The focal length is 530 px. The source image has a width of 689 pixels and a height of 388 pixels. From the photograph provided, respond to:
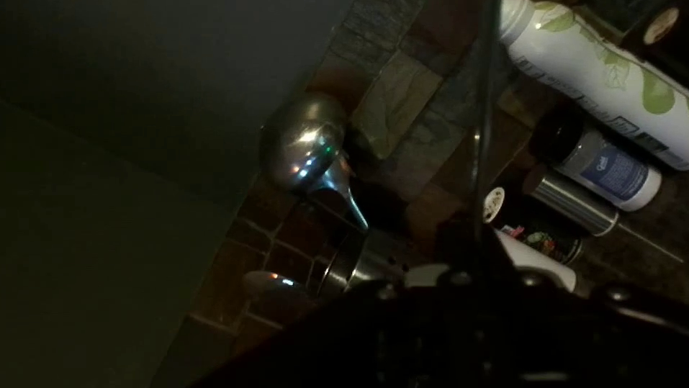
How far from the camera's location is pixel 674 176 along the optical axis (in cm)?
41.5

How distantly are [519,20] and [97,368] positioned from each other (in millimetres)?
410

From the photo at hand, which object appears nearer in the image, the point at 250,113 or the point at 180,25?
the point at 180,25

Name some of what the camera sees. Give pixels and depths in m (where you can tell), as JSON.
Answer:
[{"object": "steel ladle", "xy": [306, 146], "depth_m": 0.429}, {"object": "thin metal rod", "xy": [486, 86]}]

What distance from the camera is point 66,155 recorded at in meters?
0.548

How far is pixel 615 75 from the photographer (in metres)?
0.368

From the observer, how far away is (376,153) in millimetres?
493

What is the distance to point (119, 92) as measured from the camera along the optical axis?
528 millimetres

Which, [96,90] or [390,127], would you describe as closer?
[390,127]

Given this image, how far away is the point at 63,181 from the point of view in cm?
52.7

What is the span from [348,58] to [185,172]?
0.753 feet

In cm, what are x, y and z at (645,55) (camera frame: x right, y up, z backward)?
(21.9, 10.1, -37.7)

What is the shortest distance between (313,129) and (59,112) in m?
0.294

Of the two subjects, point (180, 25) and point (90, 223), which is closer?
point (180, 25)

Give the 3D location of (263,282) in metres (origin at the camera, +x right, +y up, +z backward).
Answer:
(-0.071, -0.078, -0.469)

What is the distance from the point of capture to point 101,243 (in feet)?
1.636

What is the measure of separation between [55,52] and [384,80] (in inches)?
12.45

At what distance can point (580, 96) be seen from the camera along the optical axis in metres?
0.383
